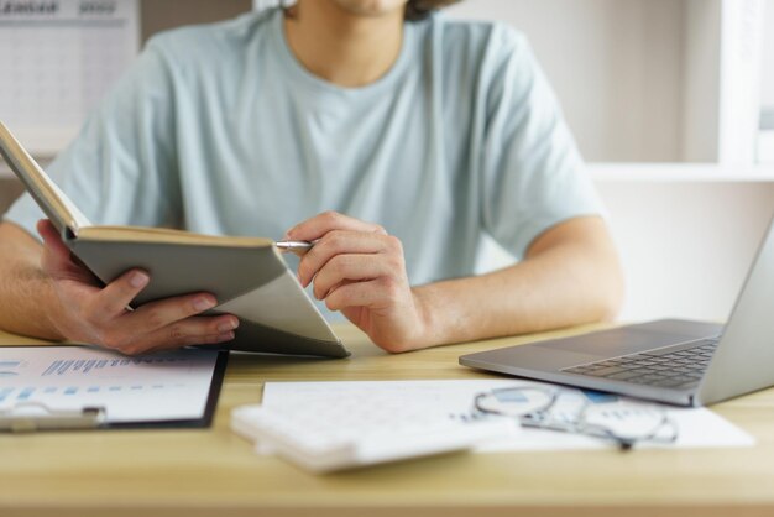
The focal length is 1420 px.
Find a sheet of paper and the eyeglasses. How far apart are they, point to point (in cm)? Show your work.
Sheet of paper: pixel (464, 406), depth ≈ 91.5 cm
Eyeglasses: pixel (580, 413), depth ≈ 89.6 cm
Difference in the image plane ≈ 7.2 cm
Depth difference = 91.5 − 89.6 = 1.9 cm
Distance = √(difference in the image plane² + depth difference²) = √(7.2² + 1.9²) = 7.4 cm
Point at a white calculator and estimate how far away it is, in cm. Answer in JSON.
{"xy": [357, 434], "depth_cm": 79.4}
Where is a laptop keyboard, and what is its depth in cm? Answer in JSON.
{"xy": [655, 366], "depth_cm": 101.2}
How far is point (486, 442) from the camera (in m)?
0.822
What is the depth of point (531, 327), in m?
1.256
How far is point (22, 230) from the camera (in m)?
1.426
